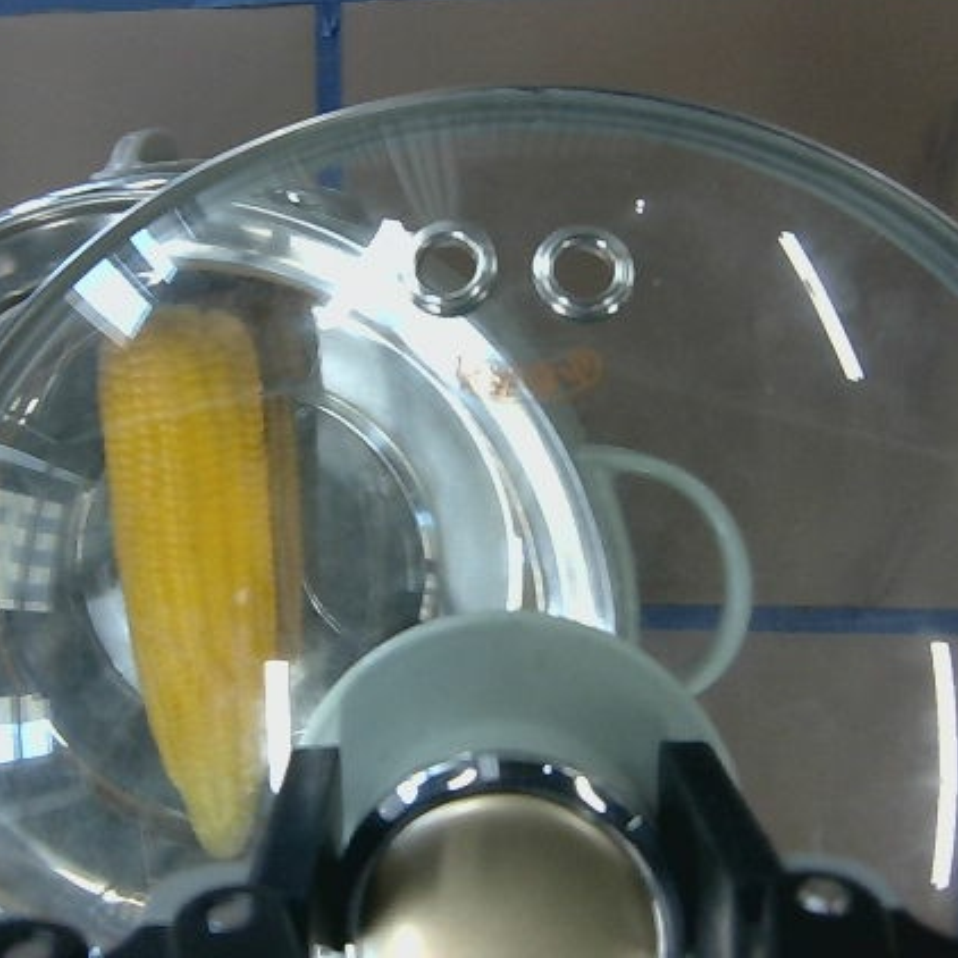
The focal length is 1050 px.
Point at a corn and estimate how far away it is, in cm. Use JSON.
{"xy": [182, 412], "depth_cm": 24.1}
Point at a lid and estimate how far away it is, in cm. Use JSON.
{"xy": [486, 425], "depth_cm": 26.3}
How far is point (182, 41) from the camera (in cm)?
39.9
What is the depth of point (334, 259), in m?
0.22
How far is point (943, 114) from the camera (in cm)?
37.6
